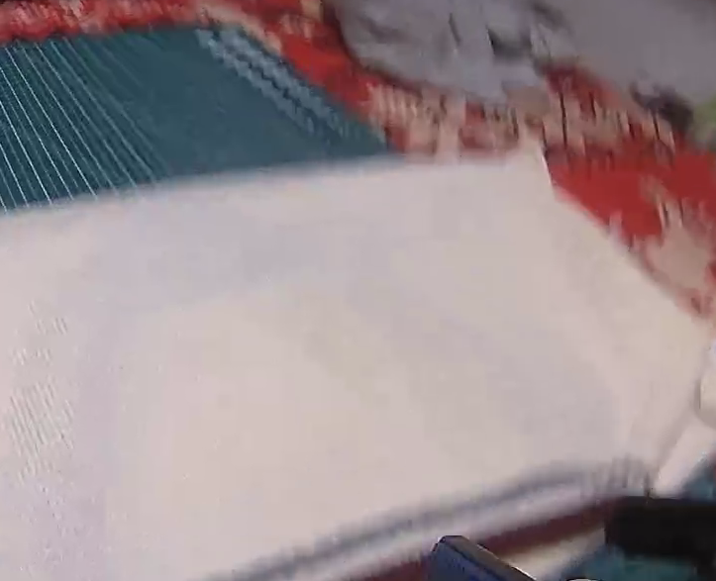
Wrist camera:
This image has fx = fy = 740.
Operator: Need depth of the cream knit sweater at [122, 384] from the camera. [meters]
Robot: 0.212m
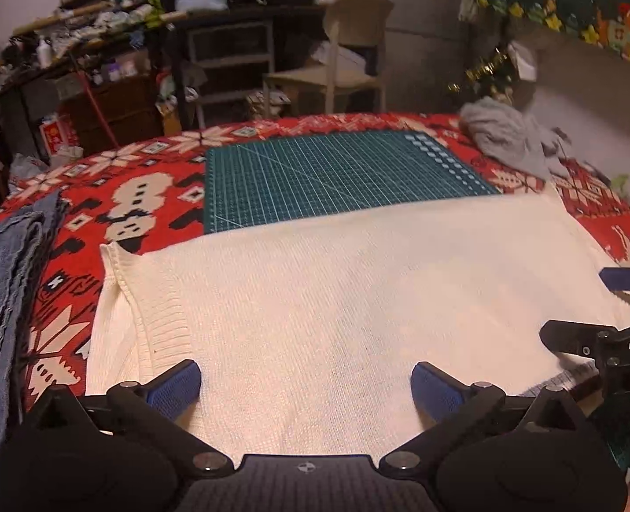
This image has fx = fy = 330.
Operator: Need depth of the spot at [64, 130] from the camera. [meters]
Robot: 1.314m
